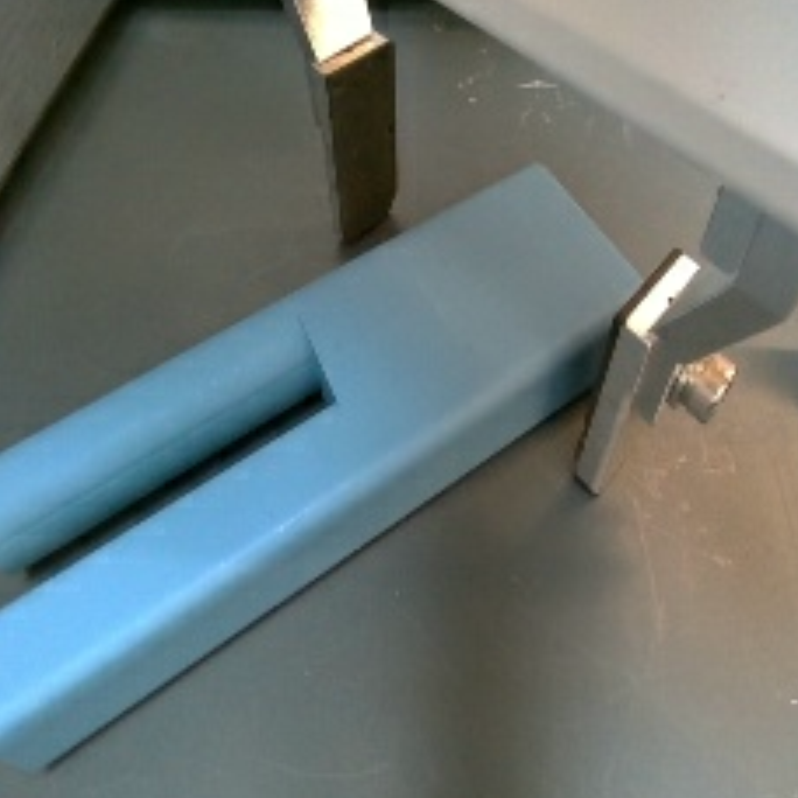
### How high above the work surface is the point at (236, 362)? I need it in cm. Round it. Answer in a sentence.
It's 2cm up.

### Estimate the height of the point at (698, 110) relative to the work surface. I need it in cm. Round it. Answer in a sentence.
It's 8cm up.

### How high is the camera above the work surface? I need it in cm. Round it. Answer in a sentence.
It's 11cm up.

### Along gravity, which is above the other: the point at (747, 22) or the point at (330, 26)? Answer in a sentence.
The point at (747, 22) is higher.

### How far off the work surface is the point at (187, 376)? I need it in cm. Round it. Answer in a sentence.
It's 2cm up.

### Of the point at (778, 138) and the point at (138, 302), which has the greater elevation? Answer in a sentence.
The point at (778, 138) is higher.

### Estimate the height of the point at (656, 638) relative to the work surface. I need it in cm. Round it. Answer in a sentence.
Its height is 0cm.

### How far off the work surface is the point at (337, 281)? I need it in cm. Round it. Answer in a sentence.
It's 2cm up.

